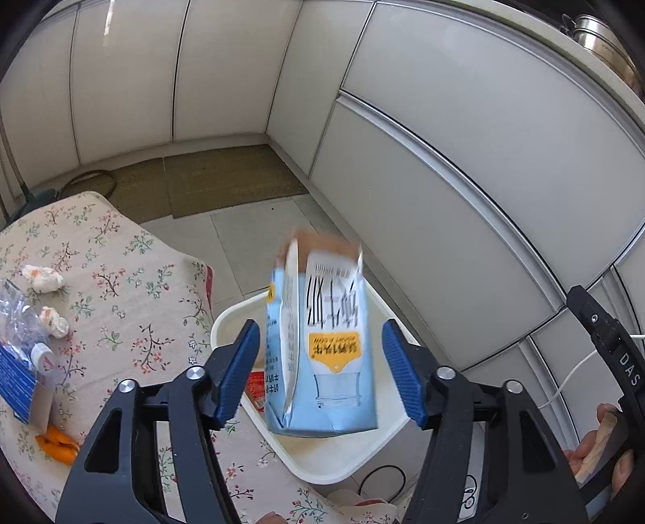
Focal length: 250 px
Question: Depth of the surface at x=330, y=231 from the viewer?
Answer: Somewhere near 79cm.

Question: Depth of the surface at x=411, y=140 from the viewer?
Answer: Somewhere near 45cm.

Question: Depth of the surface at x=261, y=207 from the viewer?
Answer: Somewhere near 77cm.

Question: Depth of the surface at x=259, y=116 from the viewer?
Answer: Somewhere near 87cm.

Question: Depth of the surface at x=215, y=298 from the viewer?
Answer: Somewhere near 54cm.

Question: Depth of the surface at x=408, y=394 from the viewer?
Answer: Somewhere near 7cm.

